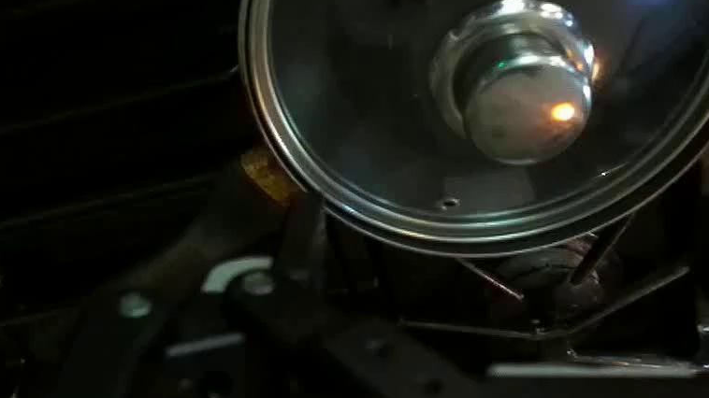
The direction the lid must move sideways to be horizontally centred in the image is left.
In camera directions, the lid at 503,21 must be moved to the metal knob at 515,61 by 0.2 cm right, 1.6 cm down and 1.3 cm back.
